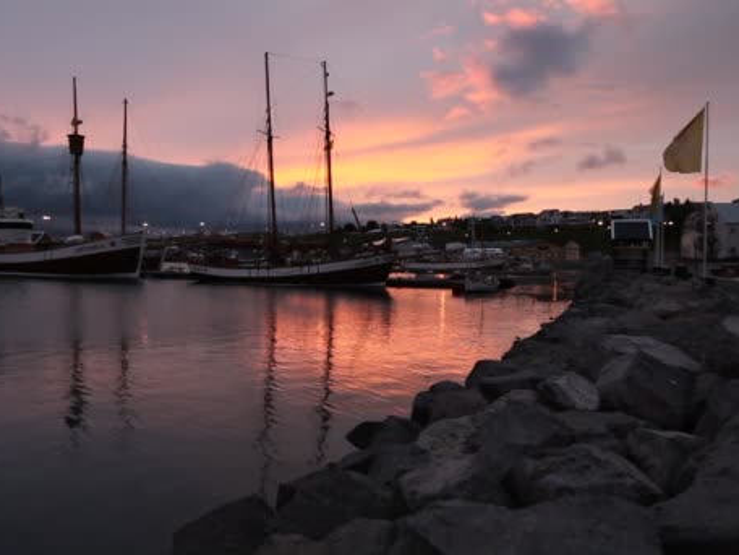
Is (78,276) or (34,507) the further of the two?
(78,276)

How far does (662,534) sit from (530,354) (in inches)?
446

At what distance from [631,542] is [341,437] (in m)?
8.33

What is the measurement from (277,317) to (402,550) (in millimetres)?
32977

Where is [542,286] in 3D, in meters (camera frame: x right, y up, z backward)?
(19.43, -1.02, -73.40)

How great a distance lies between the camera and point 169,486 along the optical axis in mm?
9764

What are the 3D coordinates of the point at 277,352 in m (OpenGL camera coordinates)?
(-3.41, -2.80, -23.45)

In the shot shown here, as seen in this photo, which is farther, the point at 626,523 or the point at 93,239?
the point at 93,239

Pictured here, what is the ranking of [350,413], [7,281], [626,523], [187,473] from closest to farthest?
[626,523] < [187,473] < [350,413] < [7,281]

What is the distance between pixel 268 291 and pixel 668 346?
55.0 m

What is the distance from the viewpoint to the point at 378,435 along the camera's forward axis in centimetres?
1087

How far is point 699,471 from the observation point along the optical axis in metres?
5.96

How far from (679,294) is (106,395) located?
18.7 metres

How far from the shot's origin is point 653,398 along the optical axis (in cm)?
941

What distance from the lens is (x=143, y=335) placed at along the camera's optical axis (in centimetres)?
2788

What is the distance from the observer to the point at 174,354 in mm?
22562

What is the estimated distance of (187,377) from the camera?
1826 cm

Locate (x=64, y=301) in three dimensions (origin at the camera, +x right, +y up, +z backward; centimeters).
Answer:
(-2223, -172, -4501)

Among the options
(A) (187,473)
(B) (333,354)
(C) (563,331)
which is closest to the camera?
(A) (187,473)

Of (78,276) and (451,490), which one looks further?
(78,276)

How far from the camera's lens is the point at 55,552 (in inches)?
304

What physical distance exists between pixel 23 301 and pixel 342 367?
33.7 meters

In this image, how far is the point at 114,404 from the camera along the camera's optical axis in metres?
14.6
